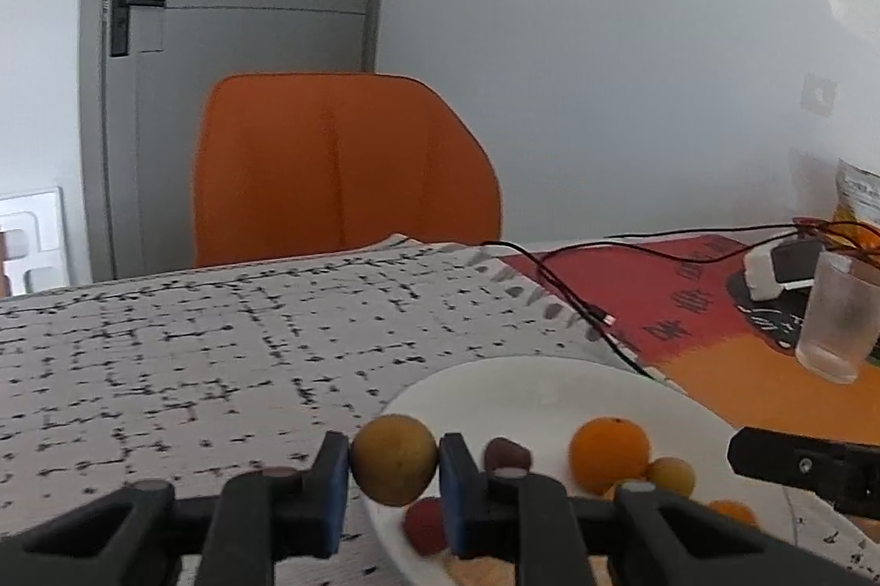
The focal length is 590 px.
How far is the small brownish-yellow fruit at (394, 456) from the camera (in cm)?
14.3
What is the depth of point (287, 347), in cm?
39.1
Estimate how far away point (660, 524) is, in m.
0.080
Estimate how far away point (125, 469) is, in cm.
26.3
